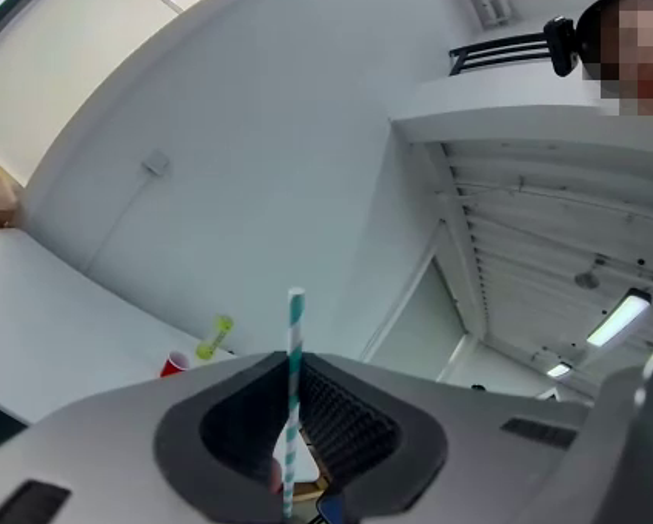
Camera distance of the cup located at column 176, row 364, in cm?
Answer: 52.3 centimeters.
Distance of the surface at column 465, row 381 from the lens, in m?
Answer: 4.740 meters.
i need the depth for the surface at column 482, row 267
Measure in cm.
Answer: 279.0 centimeters.
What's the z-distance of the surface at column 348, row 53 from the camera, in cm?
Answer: 101.8 centimeters.
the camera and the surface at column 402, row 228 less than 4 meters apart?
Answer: Yes.
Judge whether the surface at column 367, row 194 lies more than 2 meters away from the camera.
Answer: No.
